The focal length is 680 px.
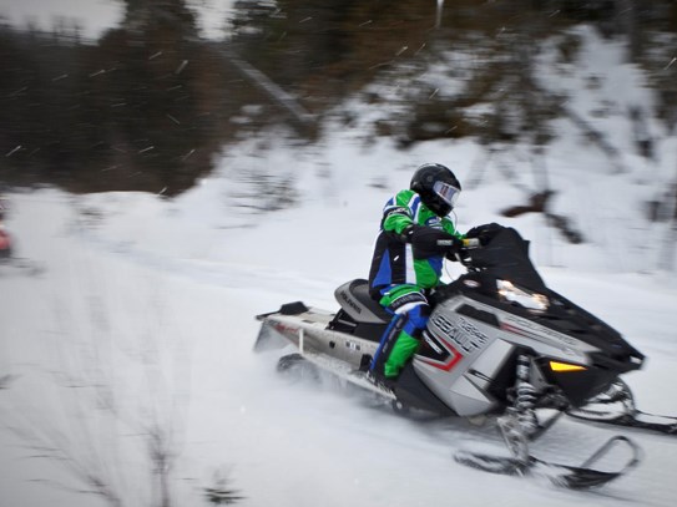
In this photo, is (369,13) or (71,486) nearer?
(71,486)

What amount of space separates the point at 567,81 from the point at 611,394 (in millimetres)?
8216

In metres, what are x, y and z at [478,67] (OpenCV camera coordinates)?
(2.42, -3.19, 11.61)

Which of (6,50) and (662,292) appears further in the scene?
(6,50)

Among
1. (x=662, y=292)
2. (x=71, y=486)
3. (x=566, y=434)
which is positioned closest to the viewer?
(x=71, y=486)

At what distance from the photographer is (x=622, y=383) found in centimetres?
382

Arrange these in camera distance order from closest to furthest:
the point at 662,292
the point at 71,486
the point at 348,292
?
the point at 71,486 → the point at 348,292 → the point at 662,292

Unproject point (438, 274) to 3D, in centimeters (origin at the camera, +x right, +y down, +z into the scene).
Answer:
(66, 14, 441)

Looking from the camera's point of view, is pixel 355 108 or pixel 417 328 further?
pixel 355 108

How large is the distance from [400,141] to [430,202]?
27.2 feet

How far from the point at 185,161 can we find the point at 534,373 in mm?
18300

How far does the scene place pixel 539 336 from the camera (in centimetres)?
345

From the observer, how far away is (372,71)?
1395cm

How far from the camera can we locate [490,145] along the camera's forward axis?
10875 millimetres

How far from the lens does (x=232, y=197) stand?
13823mm

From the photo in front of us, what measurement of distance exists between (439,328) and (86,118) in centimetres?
2770

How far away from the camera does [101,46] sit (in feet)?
79.2

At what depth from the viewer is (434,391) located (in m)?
4.00

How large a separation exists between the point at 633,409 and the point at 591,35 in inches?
365

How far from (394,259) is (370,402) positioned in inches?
41.7

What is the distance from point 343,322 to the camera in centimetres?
486

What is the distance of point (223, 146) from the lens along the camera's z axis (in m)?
15.9

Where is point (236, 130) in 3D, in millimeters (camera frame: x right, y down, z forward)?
(-2282, -2797, 15899)
